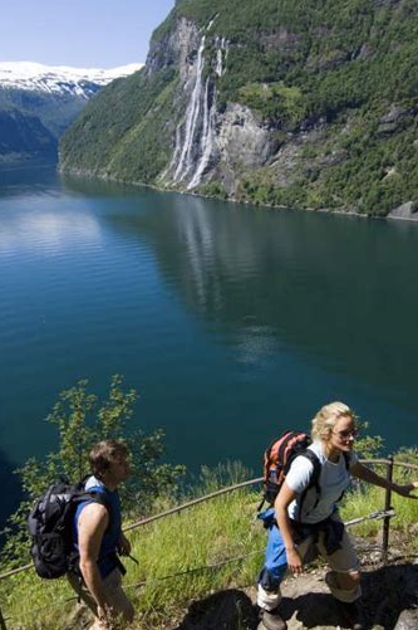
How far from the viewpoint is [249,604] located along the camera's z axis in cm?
529

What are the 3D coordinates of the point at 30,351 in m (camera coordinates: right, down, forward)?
(-16.25, 3.38, 50.28)

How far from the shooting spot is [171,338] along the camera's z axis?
53530 millimetres

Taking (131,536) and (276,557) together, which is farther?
(131,536)

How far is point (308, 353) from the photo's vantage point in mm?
49779

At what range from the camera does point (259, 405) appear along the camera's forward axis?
39.4 metres

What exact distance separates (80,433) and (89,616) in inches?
540

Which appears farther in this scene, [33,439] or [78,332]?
[78,332]

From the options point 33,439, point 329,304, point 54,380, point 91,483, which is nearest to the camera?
point 91,483

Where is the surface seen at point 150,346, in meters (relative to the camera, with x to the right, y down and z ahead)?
(-5.52, 3.00, 51.46)

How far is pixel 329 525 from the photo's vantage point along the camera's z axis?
15.6 feet

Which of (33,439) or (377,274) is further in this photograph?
(377,274)

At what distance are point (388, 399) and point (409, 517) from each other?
1449 inches

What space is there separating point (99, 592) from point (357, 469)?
2381mm

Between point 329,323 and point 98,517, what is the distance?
55.2 m

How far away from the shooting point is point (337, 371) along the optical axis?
151ft

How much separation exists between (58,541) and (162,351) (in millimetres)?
45915

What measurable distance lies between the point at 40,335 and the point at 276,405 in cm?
2657

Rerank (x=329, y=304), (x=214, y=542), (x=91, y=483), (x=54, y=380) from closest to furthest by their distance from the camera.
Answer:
(x=91, y=483), (x=214, y=542), (x=54, y=380), (x=329, y=304)

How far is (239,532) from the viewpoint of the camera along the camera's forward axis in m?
6.69

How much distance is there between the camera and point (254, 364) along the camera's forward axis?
47.1 meters

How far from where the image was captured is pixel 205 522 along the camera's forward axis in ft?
22.5

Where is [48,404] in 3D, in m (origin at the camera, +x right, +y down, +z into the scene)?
(-11.77, 6.58, 40.26)
